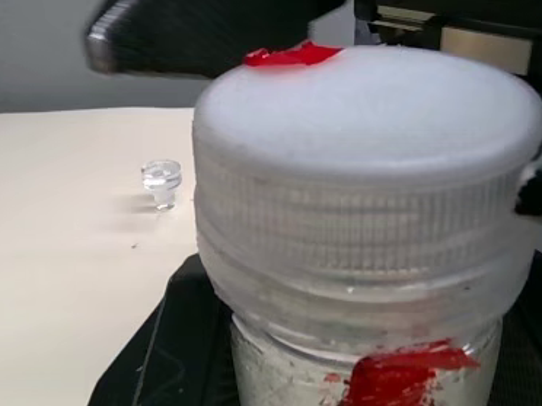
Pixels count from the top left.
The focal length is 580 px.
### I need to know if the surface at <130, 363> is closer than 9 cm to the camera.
Yes

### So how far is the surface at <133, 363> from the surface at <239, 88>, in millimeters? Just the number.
32

